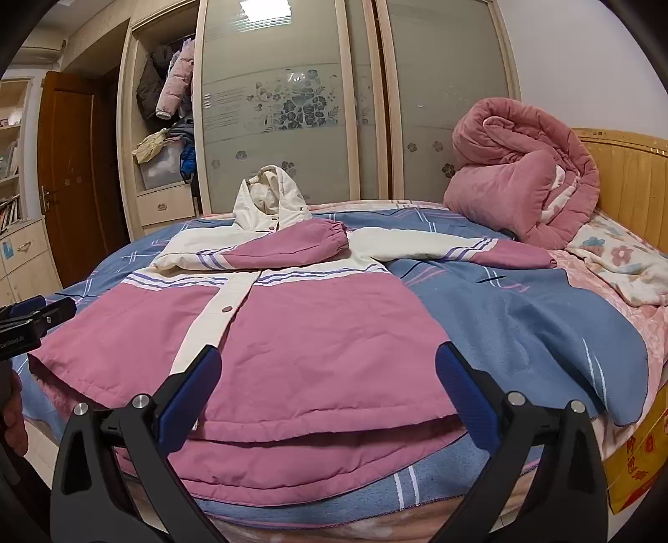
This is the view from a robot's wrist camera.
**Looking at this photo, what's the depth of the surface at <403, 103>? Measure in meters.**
1.037 meters.

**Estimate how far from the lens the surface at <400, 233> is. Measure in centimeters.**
56.7 centimeters.

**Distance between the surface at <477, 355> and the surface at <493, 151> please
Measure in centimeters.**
79.3 centimeters.

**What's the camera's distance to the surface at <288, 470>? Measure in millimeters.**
156 millimeters.

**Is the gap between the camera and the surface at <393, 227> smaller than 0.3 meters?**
No.

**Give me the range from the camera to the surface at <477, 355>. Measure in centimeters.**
23.8 centimeters.

